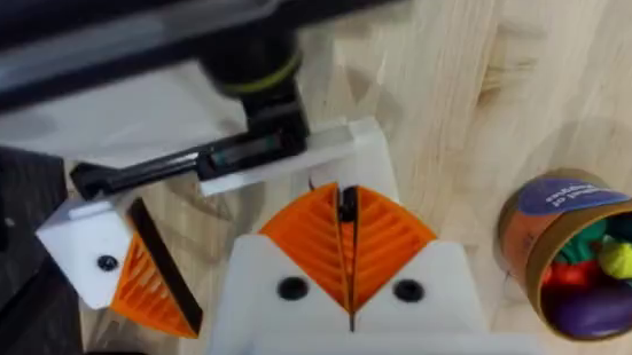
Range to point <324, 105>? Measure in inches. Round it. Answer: 15 in
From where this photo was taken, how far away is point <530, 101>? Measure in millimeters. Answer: 380 mm
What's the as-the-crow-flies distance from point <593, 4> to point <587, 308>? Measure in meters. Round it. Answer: 0.27 m
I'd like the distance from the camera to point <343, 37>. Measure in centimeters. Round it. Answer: 35 cm
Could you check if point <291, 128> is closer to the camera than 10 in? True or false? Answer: True
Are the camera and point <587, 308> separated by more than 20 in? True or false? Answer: False
